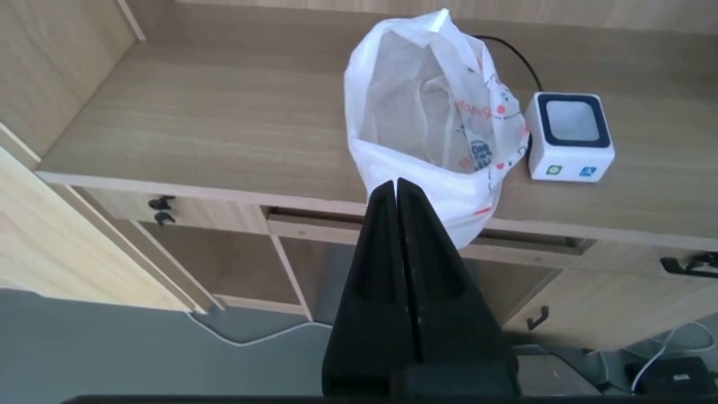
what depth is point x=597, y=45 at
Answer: 26.9in.
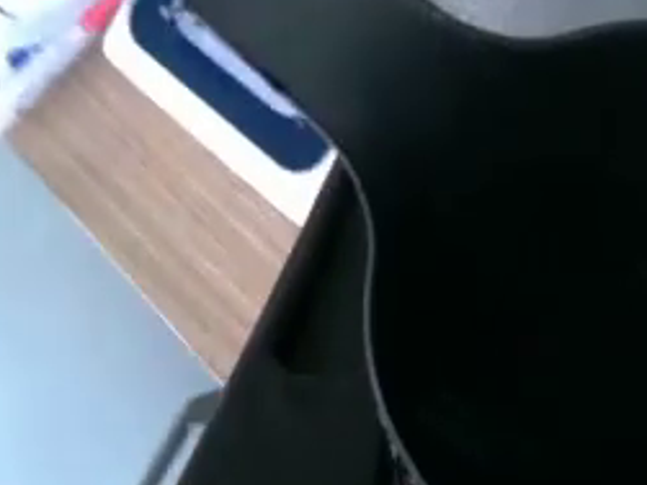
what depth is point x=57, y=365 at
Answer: 51.3in.
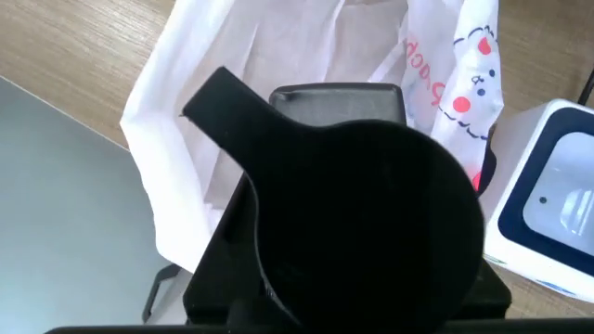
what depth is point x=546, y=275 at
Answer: 8.0in.
